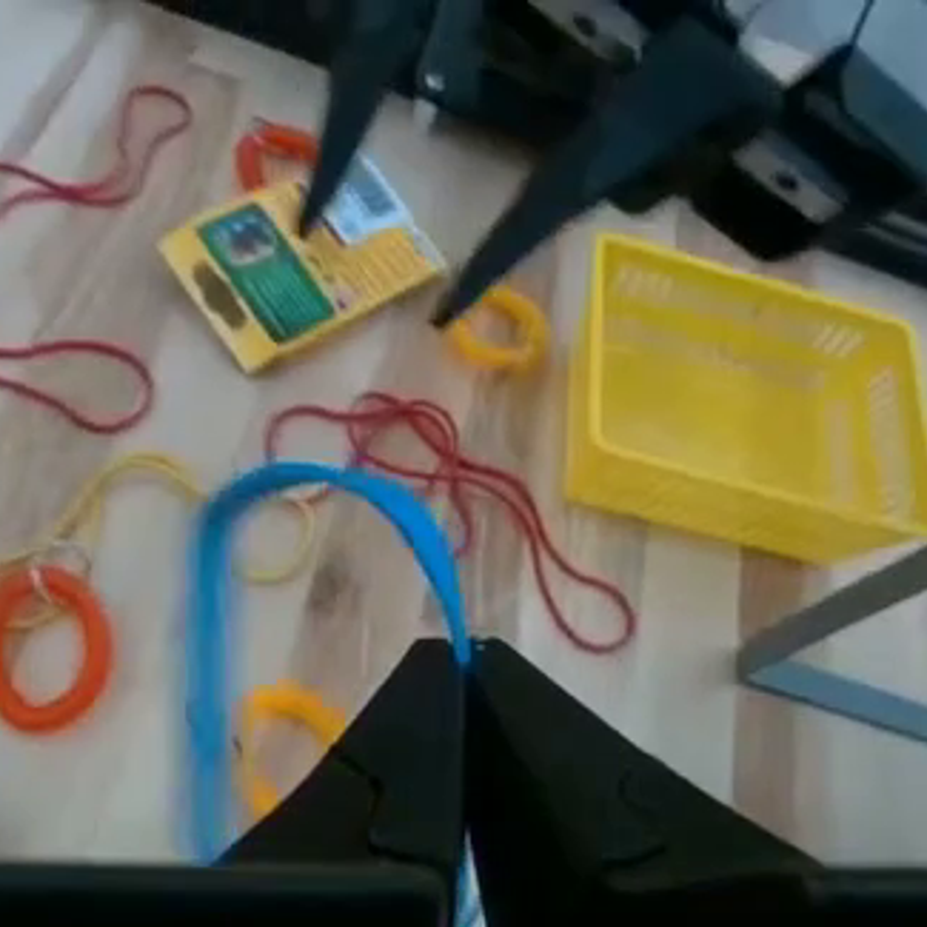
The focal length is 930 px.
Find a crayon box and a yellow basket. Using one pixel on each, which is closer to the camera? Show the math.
Crayon box: pixel (286, 263), depth ≈ 39.8 cm
Yellow basket: pixel (754, 386), depth ≈ 44.3 cm
Comparison: 39.8 < 44.3
Closer to the camera: crayon box
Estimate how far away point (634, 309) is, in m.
0.420
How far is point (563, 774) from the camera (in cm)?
7.1
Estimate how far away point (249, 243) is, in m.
0.395
